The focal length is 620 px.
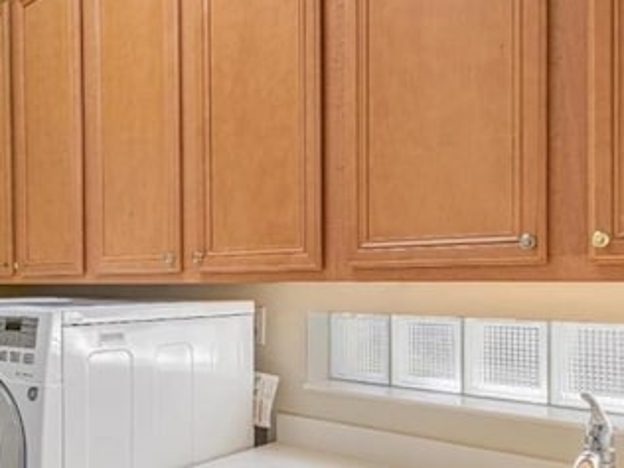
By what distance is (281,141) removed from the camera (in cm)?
142

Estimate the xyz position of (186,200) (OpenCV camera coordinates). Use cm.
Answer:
(-33, -8, 158)

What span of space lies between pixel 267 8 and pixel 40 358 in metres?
0.92

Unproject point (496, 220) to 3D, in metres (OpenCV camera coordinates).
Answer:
(0.32, -0.02, 1.15)

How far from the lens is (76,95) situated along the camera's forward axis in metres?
1.86

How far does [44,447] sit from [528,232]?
100cm

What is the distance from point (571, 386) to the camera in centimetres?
148

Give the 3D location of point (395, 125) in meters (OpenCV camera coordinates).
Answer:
(0.16, -0.21, 1.28)

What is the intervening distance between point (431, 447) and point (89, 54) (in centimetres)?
145

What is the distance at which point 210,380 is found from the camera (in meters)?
1.57

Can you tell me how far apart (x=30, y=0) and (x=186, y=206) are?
1.03 meters

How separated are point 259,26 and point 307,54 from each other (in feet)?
0.52

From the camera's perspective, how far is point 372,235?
1.29 m

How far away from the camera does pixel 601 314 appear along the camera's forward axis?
4.54 feet

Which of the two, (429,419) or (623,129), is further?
(429,419)

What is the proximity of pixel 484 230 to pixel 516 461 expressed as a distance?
59 cm

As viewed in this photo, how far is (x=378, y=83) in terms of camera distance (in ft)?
4.29

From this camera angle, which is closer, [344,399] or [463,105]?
[463,105]

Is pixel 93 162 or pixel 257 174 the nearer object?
pixel 257 174

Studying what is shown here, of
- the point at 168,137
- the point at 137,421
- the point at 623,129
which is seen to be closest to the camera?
the point at 623,129

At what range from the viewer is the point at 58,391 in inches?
46.7

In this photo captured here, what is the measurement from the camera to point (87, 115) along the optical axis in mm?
1838

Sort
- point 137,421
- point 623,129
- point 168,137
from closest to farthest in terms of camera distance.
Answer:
point 623,129
point 137,421
point 168,137
